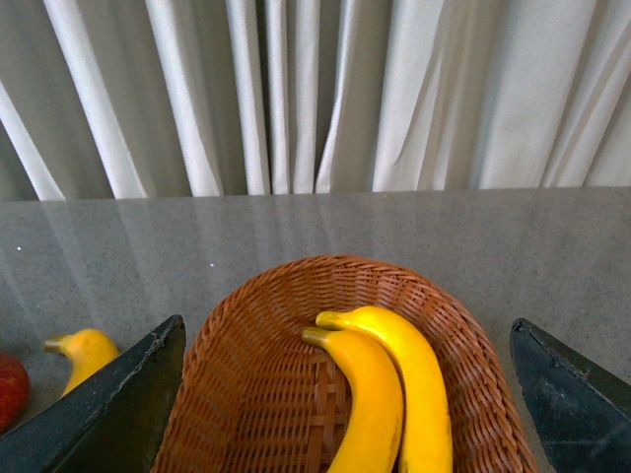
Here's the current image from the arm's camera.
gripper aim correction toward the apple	left by 10 inches, down by 8 inches
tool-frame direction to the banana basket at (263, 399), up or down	down
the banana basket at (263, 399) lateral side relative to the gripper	left
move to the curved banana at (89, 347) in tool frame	left by 9 inches, down by 8 inches, forward by 7 inches
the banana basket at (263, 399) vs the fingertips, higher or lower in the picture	lower
